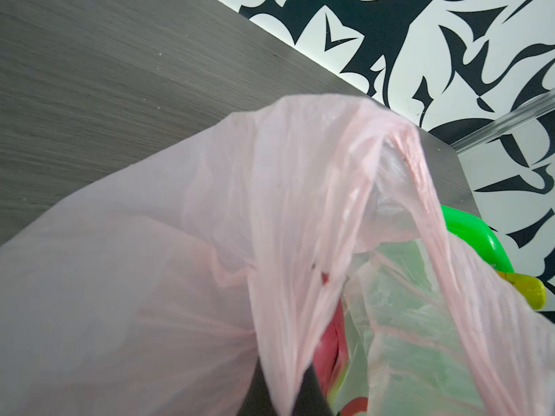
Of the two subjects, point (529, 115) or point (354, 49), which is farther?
point (529, 115)

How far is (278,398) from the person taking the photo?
0.06 meters

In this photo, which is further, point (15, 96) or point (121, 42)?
point (121, 42)

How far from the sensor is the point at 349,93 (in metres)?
0.48

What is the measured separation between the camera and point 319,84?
432mm

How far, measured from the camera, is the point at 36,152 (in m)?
0.18

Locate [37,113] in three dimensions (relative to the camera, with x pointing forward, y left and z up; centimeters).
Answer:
(19.2, 19.7, 7.2)

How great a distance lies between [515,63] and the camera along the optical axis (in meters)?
0.52

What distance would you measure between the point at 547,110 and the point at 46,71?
102.2 cm

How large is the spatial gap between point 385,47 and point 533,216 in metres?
0.58

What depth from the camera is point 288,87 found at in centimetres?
38.1

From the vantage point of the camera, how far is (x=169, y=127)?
0.813 feet

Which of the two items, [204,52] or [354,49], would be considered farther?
[354,49]

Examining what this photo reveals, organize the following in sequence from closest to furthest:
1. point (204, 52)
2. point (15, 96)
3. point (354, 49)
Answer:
point (15, 96), point (204, 52), point (354, 49)

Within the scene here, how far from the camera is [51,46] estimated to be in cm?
21.4

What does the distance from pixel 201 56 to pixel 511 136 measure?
87.0 centimetres

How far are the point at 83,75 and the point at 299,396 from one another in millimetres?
297

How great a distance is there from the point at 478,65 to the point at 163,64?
672 mm

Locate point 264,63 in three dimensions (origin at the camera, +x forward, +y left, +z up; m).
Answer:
(0.370, 0.021, 0.221)

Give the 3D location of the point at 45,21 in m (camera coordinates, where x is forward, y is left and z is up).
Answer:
(0.218, 0.220, 0.165)

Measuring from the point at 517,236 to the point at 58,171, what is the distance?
0.95m

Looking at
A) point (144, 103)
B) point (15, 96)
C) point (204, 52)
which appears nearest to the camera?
point (15, 96)

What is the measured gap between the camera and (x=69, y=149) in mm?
195
